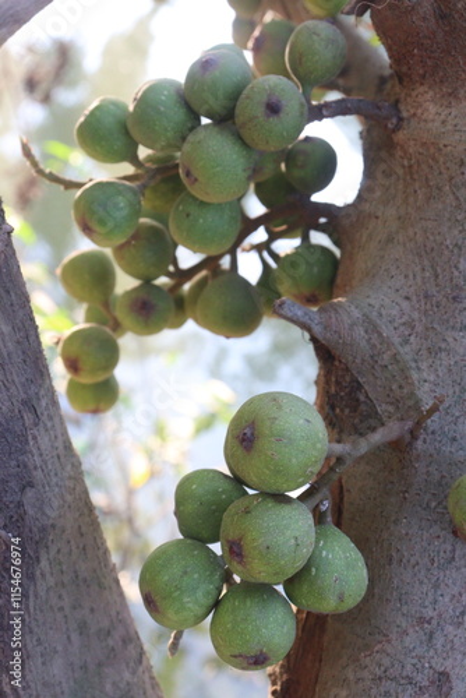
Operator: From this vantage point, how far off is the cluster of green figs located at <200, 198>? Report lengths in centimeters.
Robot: The cluster of green figs located at <200, 198> sits about 46.5 centimeters away.
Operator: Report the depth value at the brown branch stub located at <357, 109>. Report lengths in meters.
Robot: Somewhere near 0.474 meters.
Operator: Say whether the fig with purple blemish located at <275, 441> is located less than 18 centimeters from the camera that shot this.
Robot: no
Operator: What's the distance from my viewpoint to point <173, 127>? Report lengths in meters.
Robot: Depth: 0.463 meters.
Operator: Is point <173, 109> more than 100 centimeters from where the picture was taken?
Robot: no
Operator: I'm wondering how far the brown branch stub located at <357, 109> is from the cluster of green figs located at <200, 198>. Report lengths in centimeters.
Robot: Somewhere around 7.3 centimeters.
